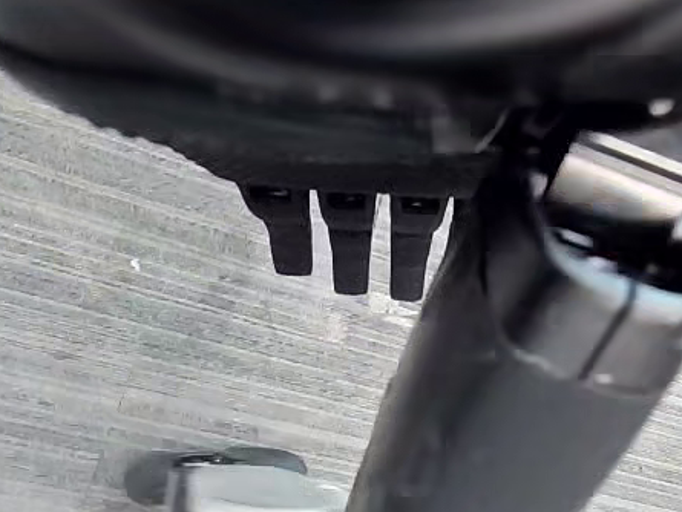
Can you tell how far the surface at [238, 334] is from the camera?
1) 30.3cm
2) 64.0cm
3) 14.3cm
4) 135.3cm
2

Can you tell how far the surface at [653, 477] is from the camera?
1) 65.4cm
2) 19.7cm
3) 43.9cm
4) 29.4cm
1

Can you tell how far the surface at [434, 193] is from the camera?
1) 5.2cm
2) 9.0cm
2

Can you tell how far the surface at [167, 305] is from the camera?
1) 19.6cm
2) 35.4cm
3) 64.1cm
3

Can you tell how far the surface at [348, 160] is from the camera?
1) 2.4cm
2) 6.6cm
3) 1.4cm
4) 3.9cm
2

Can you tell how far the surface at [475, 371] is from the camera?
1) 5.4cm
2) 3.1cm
1

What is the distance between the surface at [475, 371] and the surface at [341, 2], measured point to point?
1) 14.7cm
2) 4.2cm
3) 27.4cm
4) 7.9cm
2

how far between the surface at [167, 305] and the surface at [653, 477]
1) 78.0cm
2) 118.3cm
1

